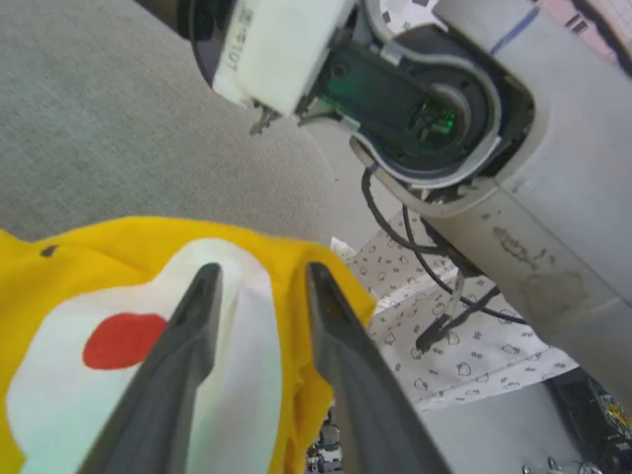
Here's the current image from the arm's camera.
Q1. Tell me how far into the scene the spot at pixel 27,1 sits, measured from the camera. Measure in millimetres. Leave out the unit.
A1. 201

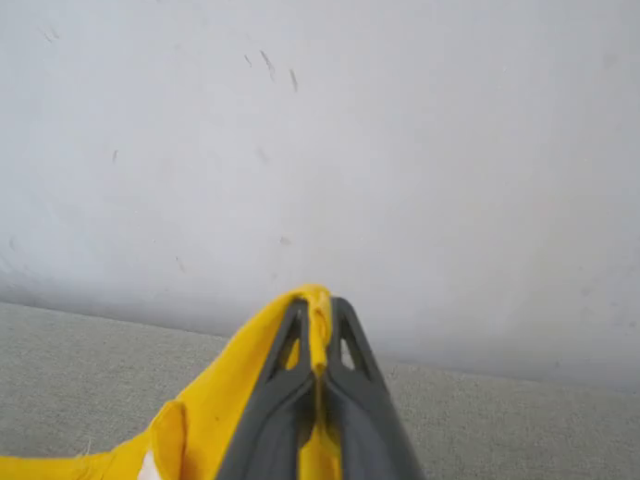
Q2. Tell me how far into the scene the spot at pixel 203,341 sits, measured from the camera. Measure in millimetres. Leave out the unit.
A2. 390

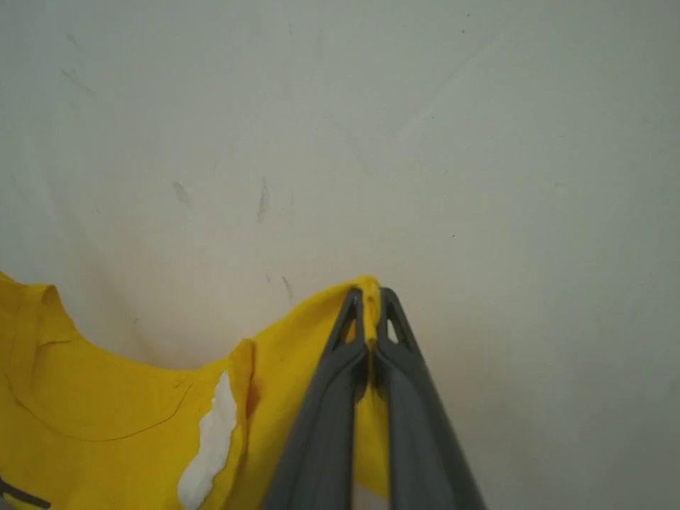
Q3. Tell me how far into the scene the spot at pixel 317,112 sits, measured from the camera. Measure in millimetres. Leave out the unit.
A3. 165

